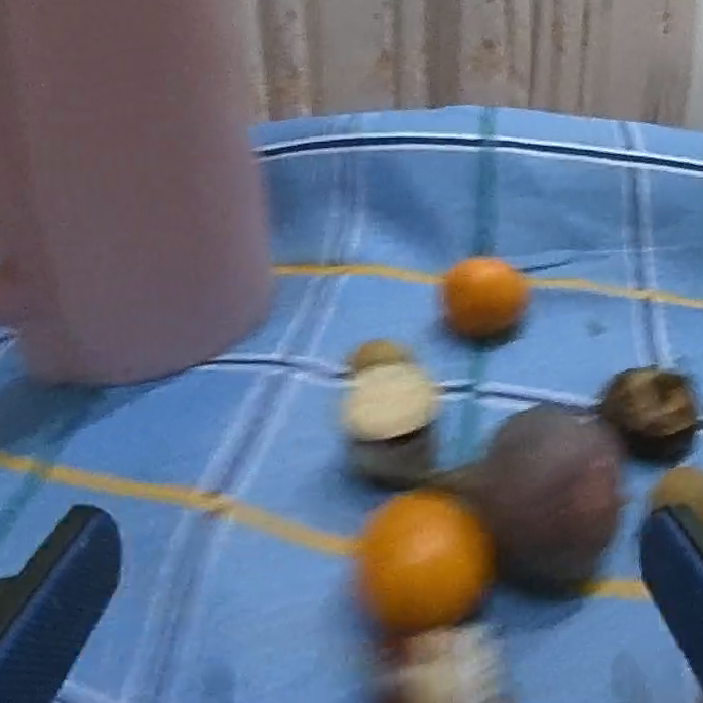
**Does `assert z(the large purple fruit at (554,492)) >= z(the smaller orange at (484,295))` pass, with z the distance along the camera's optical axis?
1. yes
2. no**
2.

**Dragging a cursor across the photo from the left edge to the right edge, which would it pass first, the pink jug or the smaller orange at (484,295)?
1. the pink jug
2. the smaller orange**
1.

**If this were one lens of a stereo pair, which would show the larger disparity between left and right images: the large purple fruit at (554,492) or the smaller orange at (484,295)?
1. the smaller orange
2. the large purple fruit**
2.

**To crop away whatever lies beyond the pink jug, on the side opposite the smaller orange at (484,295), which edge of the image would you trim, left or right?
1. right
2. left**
2.

